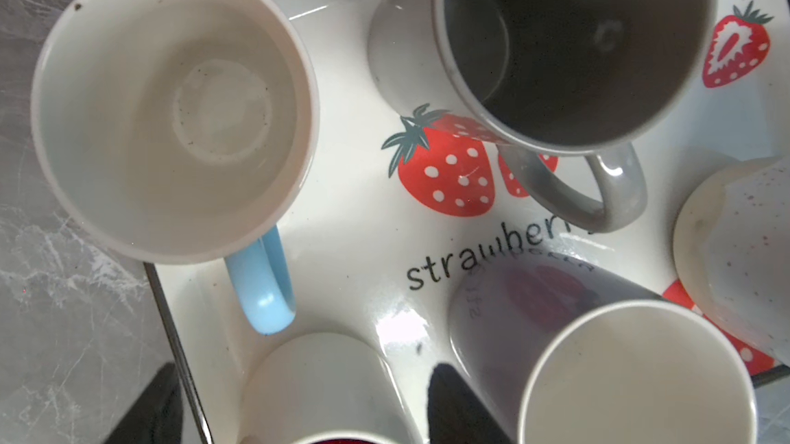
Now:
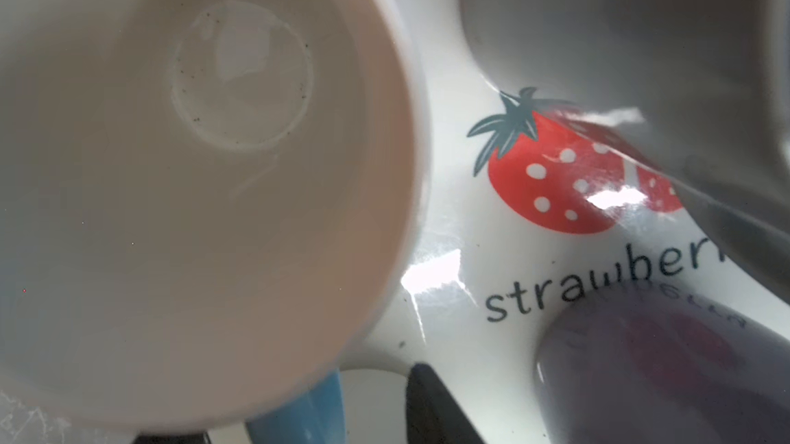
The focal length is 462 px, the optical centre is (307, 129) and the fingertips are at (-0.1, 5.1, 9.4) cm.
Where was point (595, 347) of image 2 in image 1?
[486, 299]
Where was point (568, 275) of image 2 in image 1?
[463, 249]
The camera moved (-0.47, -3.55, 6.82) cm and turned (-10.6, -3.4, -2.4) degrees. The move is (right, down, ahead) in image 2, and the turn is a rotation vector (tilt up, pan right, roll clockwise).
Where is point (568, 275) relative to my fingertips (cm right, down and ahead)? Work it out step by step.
Match in image 1: (463, 249)
Lens distortion: small
Corrected for the turn = (463, 249) rotated by (10.6, 3.4, 2.4) degrees = (485, 169)
Shift in y = 169 - 275 = -106 px
Pixels from centre = 169 - 129 = 40 px
Depth = (focal length * move down - pixels from centre * move ahead) / shift = (462 * (-3.55) - 40 * 6.82) / (-106) = (-1640.1 - 272.8) / (-106) = -1912.9 / (-106) = 18.0 cm
Right of the camera ≈ 10.2 cm
Down from the camera ≈ 5.3 cm
From the fingertips = (right, down, depth) - fingertips = (10.2, 5.3, 18.0) - (-0.1, 5.1, 9.4) = (10.3, 0.2, 8.6) cm
Between the fingers? no
